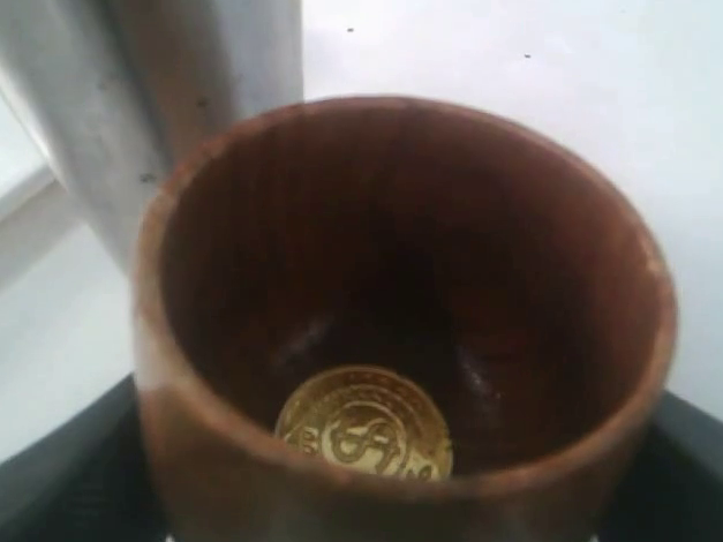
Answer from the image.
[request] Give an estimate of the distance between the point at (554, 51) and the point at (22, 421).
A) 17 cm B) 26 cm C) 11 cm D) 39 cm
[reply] B)
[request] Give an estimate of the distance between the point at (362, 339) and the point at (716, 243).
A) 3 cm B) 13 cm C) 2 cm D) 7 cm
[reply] B)
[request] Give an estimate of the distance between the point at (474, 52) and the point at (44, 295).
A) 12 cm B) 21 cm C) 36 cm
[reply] B)
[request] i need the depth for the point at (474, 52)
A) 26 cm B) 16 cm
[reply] A)
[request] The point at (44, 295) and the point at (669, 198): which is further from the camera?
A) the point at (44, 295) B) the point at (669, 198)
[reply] B)
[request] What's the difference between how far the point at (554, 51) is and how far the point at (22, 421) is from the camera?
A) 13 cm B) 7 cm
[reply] A)
